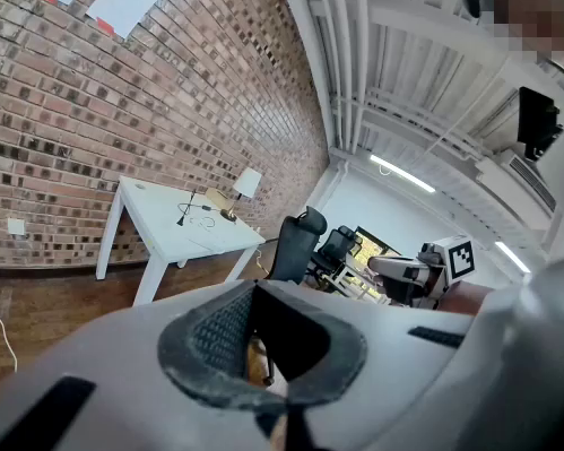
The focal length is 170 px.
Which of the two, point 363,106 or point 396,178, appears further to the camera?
point 396,178

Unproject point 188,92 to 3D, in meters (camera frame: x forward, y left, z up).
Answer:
(0.646, 0.482, 0.707)

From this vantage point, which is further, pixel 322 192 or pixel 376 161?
pixel 322 192

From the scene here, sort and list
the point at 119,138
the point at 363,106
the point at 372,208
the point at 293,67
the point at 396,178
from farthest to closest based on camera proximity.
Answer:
the point at 372,208, the point at 396,178, the point at 363,106, the point at 293,67, the point at 119,138

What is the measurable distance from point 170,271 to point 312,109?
2435 mm

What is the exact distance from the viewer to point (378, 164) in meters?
3.33

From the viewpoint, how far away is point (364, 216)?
12.960ft

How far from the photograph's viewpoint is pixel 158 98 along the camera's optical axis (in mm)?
548

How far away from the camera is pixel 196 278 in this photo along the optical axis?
4.890 feet

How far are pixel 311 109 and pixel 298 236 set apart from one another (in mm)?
1657

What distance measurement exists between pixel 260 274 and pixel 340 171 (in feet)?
9.85

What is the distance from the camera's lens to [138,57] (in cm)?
34.0

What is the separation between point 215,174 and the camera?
48.23 inches

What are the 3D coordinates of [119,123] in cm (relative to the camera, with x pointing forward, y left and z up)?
(46.7, 72.7, 44.4)

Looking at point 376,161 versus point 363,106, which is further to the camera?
point 376,161

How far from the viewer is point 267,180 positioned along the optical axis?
2.00 metres

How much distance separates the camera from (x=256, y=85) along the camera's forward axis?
980 mm

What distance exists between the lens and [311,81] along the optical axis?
1491mm

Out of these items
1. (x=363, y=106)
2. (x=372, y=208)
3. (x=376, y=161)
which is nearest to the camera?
(x=363, y=106)

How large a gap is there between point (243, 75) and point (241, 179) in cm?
71.9

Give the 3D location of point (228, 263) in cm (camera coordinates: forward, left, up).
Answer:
(208.9, 65.9, -50.1)

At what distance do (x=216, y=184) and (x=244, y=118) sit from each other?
0.59 metres

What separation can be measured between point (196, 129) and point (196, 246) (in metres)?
0.73
